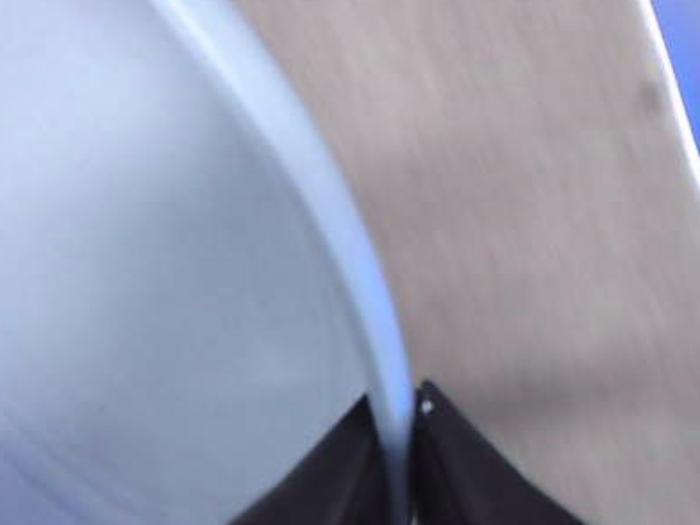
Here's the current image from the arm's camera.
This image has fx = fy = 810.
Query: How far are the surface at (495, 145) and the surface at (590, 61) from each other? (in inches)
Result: 1.8 inches
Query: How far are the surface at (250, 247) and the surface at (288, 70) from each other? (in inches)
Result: 8.1 inches
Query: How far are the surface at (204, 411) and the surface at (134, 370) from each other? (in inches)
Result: 0.8 inches
